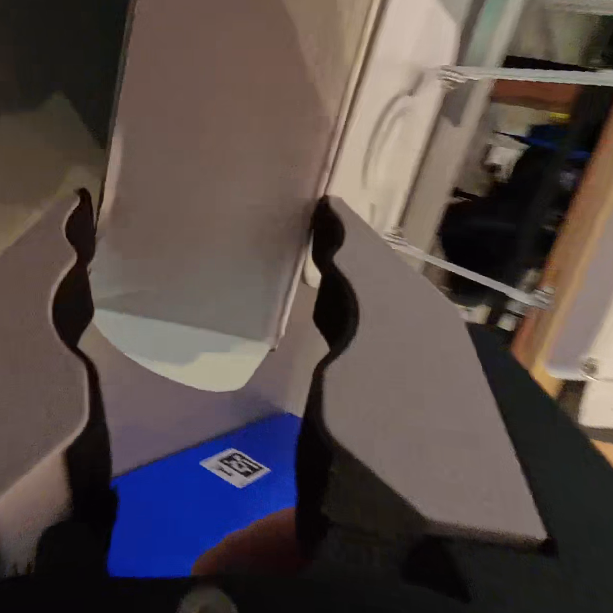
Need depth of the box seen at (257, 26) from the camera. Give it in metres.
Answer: ~0.111 metres
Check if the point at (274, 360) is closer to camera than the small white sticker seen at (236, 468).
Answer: No
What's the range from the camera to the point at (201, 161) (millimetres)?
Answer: ~120 millimetres
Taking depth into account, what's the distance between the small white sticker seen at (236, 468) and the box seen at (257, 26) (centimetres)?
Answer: ~28.1 centimetres
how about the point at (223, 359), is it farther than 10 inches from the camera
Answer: No
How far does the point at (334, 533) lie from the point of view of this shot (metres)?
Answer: ~0.065 metres
